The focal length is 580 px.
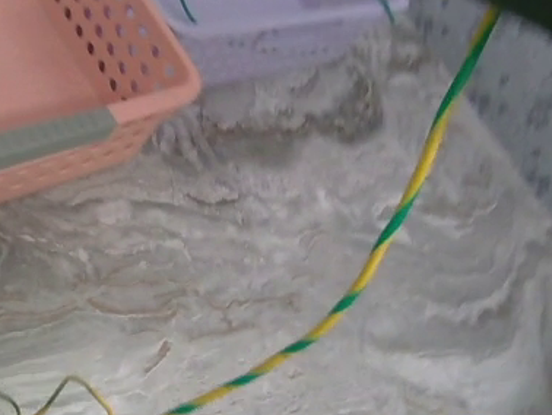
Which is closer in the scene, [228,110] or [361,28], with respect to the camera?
[228,110]

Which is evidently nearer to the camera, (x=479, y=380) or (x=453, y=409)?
(x=453, y=409)

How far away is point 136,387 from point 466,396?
0.827ft

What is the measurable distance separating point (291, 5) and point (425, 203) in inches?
8.70

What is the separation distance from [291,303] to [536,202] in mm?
357

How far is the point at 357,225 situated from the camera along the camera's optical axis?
453 mm

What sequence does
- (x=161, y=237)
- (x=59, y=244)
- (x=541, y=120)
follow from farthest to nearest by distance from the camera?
(x=541, y=120), (x=161, y=237), (x=59, y=244)

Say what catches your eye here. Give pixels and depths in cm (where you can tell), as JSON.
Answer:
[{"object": "counter", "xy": [218, 317], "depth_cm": 34.4}, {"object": "yellow-green cable", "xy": [383, 240]}]

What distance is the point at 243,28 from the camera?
1.177ft

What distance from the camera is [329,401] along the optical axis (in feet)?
1.173

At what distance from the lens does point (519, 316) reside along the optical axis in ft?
1.664

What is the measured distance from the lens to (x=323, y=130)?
490 millimetres

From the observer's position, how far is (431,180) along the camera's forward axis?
537 mm

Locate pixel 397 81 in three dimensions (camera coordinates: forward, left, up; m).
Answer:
(0.592, -0.119, 0.124)

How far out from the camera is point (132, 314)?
0.314 m

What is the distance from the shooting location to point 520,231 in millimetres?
574

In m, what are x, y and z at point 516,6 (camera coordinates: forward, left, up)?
(0.106, -0.041, 0.034)

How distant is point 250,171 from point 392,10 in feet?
0.584
